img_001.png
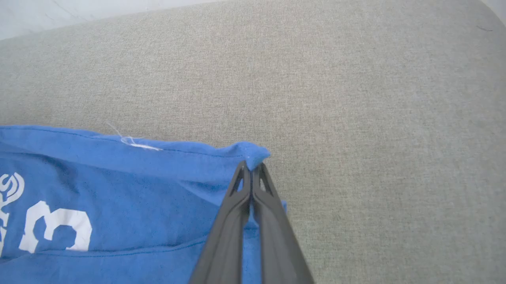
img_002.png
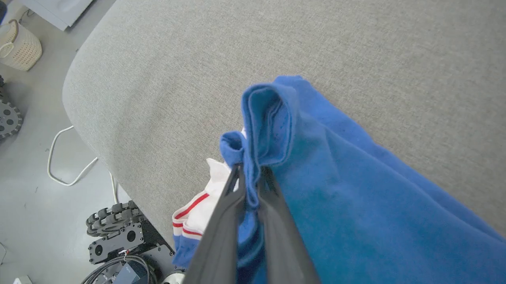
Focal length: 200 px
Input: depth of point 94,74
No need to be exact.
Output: 32 centimeters
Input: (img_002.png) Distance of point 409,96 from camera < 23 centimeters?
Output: yes
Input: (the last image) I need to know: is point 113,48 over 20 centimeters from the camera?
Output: yes
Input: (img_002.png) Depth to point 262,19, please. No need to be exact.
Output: 22 centimeters
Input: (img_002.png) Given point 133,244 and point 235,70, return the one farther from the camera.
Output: point 133,244
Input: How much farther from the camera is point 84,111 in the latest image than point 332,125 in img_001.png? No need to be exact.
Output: 12 centimeters
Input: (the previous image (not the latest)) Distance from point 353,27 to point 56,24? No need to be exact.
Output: 71 centimeters
